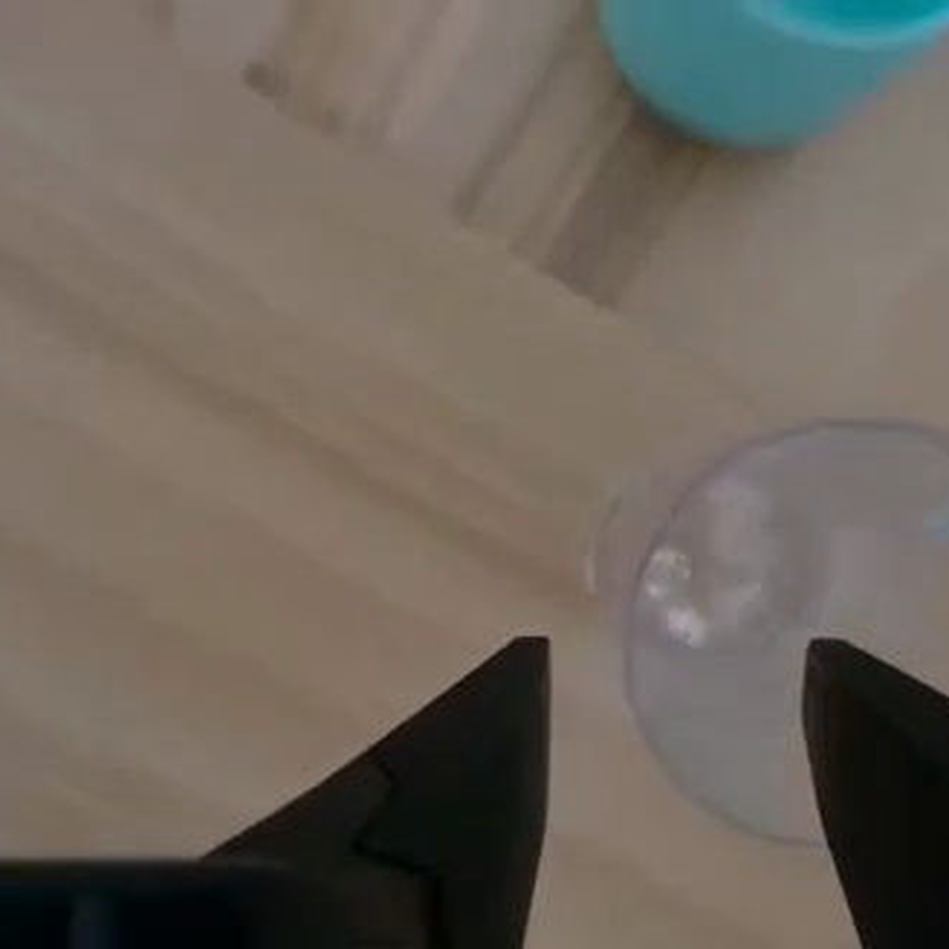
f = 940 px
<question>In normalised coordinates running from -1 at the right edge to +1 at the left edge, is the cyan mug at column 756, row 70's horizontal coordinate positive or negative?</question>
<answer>negative</answer>
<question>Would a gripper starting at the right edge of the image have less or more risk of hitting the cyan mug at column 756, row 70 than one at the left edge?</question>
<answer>more</answer>
